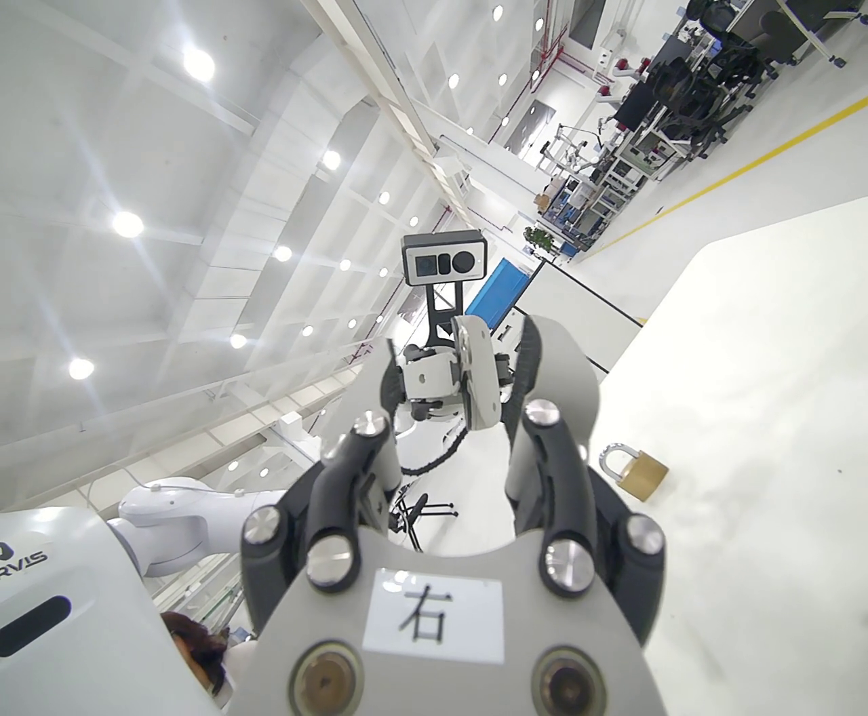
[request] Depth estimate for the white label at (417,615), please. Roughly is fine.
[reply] 5 centimetres
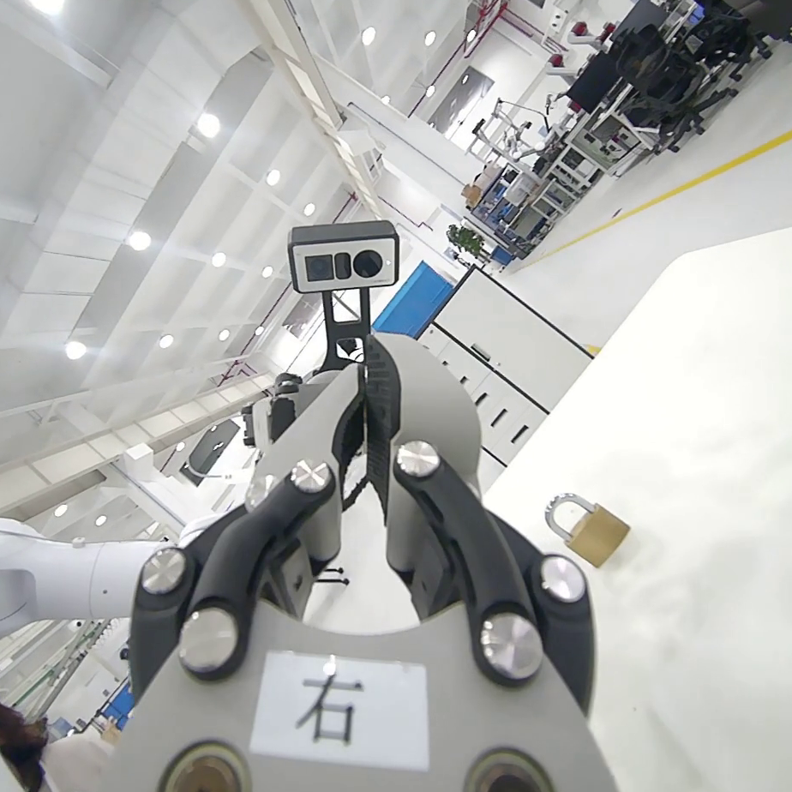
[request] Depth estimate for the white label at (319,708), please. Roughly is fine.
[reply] 5 centimetres
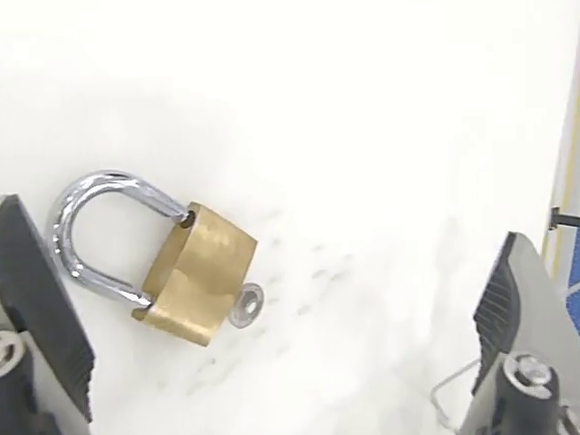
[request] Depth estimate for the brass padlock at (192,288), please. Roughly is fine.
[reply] 17 centimetres
